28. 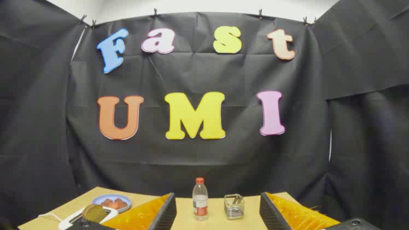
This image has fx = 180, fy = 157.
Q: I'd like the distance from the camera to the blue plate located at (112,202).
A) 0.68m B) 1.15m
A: A) 0.68m
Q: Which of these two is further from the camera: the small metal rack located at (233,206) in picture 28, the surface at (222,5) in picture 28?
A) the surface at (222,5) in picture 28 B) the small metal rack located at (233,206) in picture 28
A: A) the surface at (222,5) in picture 28
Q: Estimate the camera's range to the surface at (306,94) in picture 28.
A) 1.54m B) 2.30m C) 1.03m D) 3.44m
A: C) 1.03m
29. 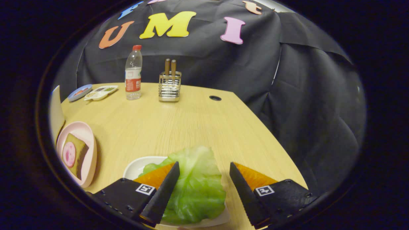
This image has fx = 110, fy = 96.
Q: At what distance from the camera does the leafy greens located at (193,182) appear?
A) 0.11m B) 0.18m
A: A) 0.11m
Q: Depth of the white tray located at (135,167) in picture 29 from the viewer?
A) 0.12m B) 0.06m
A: A) 0.12m
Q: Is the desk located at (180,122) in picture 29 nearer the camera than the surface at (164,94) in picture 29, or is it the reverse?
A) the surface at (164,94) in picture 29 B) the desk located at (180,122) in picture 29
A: B) the desk located at (180,122) in picture 29
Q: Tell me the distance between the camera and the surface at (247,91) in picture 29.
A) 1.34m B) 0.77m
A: B) 0.77m
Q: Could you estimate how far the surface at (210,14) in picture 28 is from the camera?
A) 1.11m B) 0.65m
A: A) 1.11m
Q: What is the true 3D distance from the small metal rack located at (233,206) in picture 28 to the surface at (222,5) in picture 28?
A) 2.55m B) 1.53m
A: B) 1.53m
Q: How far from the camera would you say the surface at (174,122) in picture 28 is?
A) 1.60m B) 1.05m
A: B) 1.05m
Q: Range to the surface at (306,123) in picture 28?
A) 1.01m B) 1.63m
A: A) 1.01m
